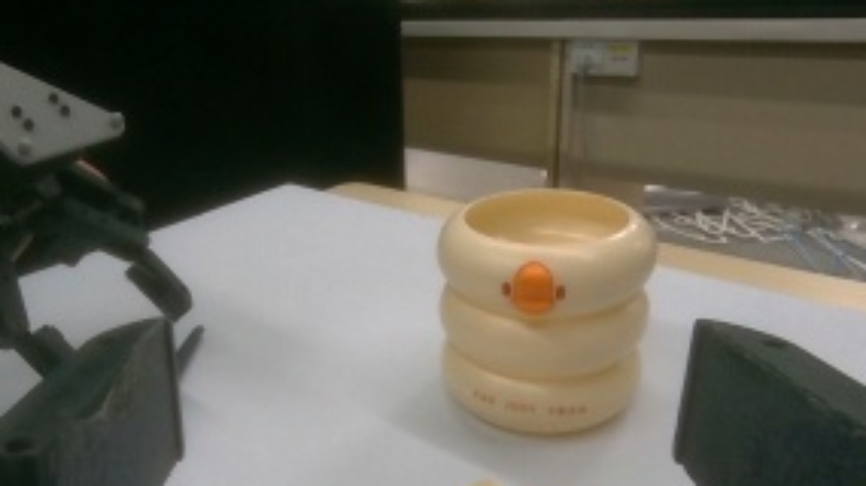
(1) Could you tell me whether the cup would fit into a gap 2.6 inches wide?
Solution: no
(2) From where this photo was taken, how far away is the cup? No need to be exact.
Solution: approximately 11 inches
